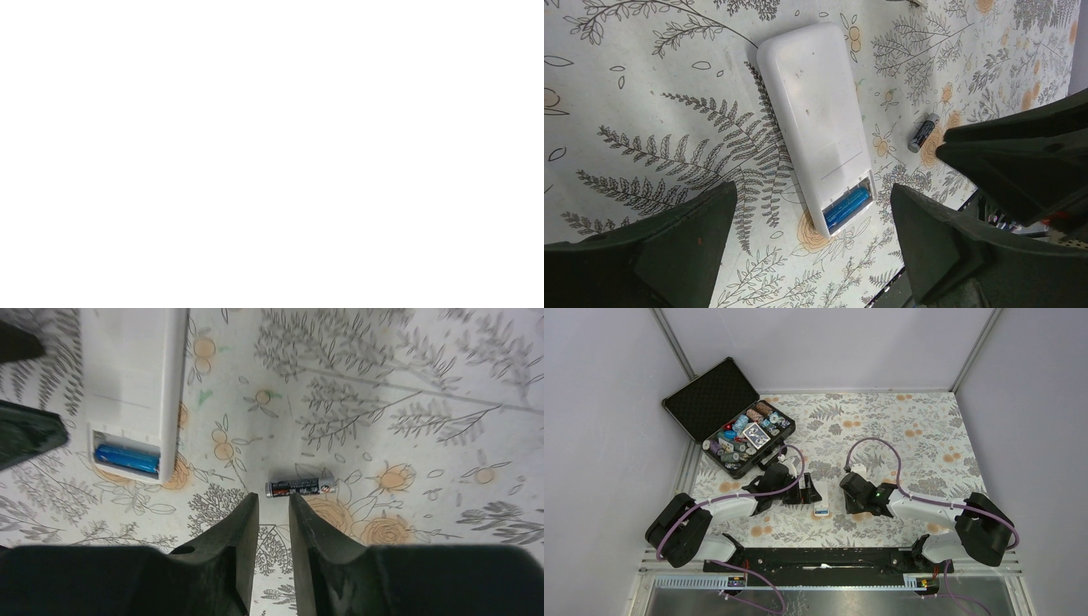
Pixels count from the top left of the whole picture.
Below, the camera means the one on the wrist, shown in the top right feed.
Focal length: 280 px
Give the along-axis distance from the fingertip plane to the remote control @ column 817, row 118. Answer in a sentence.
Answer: Projected onto the approach axis, the distance from the fingertips to the remote control @ column 817, row 118 comes to 0.035 m.
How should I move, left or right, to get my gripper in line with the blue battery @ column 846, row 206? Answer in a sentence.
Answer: To center on the blue battery @ column 846, row 206, the arm must translate right.
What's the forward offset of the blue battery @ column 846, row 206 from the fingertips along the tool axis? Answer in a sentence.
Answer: The axial distance from the jaws to the blue battery @ column 846, row 206 is 0.017 m.
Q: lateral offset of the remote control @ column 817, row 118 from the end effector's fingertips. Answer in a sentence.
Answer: Measured sideways from the fingers, the position of the remote control @ column 817, row 118 is 0.002 m to the right.
